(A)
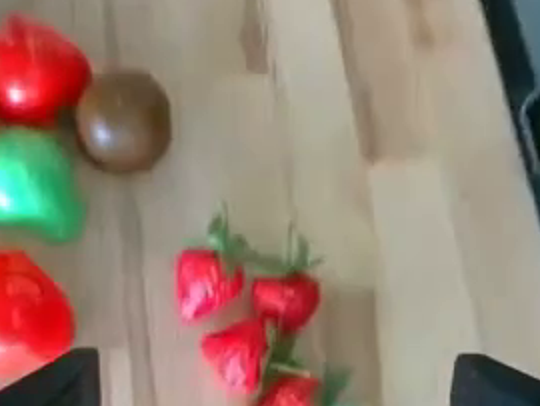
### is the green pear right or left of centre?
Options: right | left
left

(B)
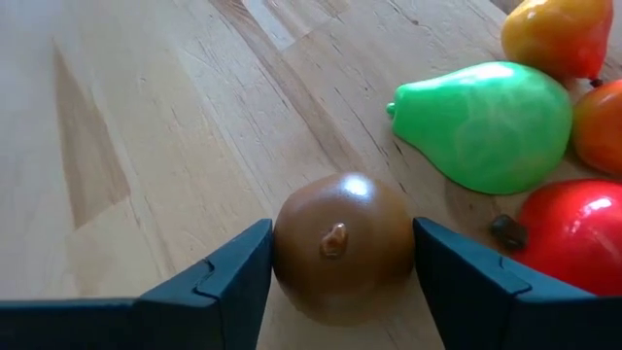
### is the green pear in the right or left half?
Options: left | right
right

